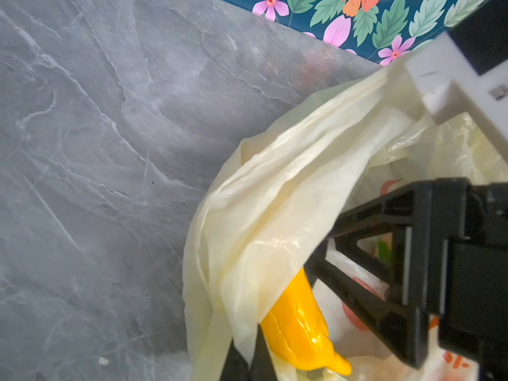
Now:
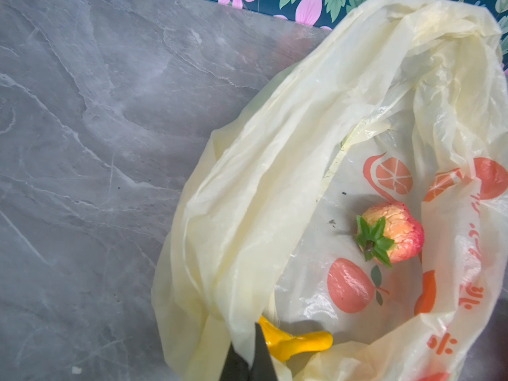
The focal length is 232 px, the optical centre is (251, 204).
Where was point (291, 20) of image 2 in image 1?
[319, 39]
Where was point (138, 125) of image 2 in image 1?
[174, 123]
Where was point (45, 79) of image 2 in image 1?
[87, 65]
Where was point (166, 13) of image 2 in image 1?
[205, 16]
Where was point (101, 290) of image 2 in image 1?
[131, 283]
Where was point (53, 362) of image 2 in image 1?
[81, 350]
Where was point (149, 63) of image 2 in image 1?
[187, 63]
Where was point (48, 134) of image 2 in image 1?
[87, 120]
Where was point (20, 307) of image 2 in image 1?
[51, 291]
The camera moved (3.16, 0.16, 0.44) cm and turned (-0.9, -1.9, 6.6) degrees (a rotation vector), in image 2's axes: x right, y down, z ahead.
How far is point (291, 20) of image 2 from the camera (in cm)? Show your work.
Match in image 1: (319, 39)
Lens distortion: small, but non-square pixels can throw off triangulation
Depth by eye ≈ 37.8 cm
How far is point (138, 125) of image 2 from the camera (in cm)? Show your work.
Match in image 1: (174, 123)
Lens distortion: small
Corrected for the turn = (174, 123) rotated by (0.9, 1.9, -6.6) degrees = (173, 129)
Parallax in x = 173 - 138 = 35 px
Pixels from centre = 173 - 251 = -78 px
Depth = (focal length · move right - pixels from centre · move ahead) / parallax = (232 · 3.16 - (-78) · 0.44) / 35 = (733.12 - (-34.32)) / 35 = 767.44 / 35 = 21.9 cm
